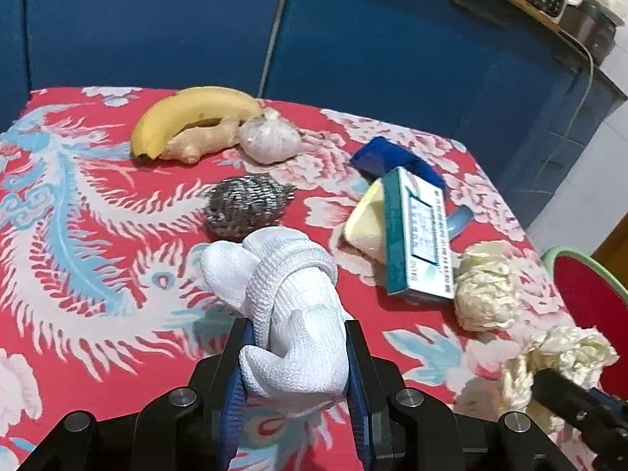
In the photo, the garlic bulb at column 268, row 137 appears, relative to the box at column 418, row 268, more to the left.
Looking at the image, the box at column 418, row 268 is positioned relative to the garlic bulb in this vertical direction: down.
